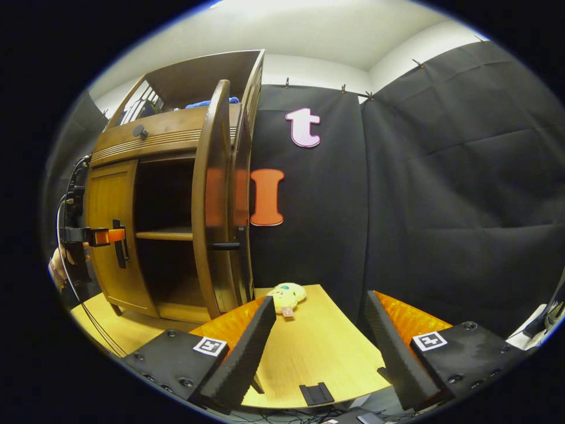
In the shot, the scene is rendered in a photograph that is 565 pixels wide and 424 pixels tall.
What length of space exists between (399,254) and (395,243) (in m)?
0.07

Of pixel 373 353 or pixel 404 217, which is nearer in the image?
pixel 373 353

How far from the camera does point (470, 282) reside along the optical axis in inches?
14.35

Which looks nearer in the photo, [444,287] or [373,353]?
[373,353]

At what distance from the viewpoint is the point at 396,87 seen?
71.7cm

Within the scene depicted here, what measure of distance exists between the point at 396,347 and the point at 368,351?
518mm

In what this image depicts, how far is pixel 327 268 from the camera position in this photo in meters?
0.99

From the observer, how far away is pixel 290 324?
0.58 metres

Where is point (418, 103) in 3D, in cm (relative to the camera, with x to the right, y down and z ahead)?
(62.8, -62.1, 59.4)

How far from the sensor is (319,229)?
988 millimetres

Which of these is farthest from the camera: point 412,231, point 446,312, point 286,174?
point 286,174

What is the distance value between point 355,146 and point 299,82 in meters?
0.75

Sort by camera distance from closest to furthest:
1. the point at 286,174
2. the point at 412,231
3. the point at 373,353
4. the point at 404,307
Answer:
the point at 404,307
the point at 373,353
the point at 412,231
the point at 286,174

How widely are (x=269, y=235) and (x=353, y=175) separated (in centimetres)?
59.5

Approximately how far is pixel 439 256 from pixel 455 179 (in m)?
0.36

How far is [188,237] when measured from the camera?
392 millimetres

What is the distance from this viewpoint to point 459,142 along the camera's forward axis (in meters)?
0.43

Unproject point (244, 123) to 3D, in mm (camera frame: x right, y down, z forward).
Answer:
(-121, -288, 490)

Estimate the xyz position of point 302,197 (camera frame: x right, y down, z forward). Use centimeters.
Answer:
(10.3, -8.6, 98.6)

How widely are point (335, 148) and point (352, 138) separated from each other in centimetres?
14.1

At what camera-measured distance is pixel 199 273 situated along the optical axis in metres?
0.15

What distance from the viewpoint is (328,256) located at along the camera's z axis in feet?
3.24

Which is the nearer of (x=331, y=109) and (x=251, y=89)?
(x=251, y=89)
